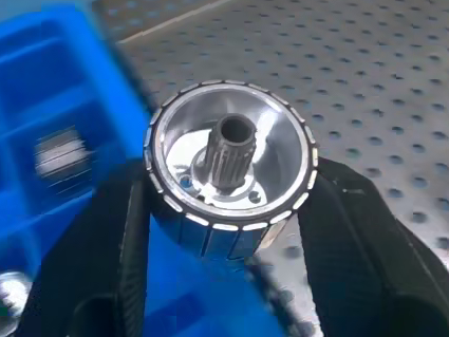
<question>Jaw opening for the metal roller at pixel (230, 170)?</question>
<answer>around 3.8 centimeters</answer>
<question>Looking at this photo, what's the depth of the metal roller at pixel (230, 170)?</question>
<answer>around 9.0 centimeters</answer>
